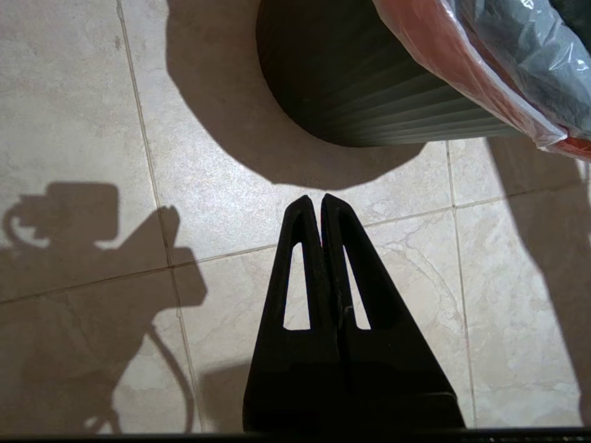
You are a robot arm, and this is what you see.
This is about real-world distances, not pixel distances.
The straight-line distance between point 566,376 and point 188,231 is 50.8 centimetres.
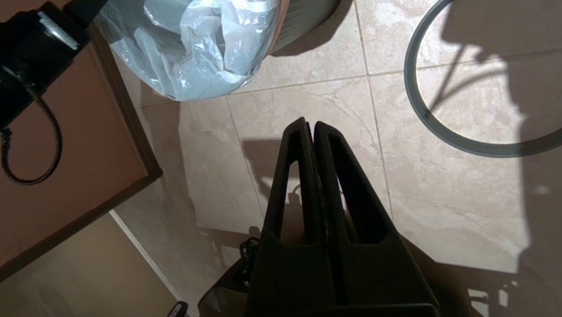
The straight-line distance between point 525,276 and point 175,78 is 62.7 centimetres.
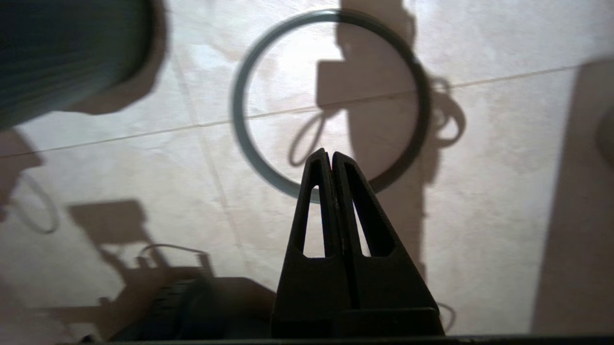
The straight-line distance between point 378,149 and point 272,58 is 18.3 centimetres.
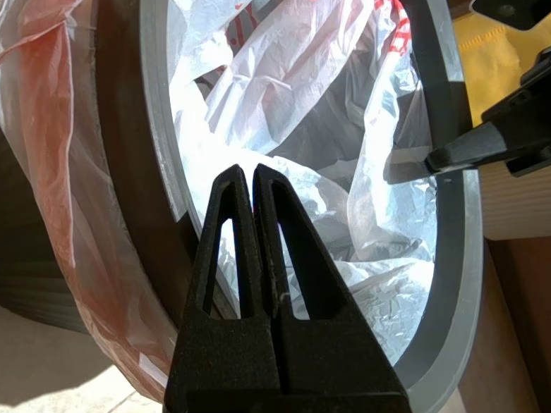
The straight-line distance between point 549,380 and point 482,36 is 89.5 centimetres.
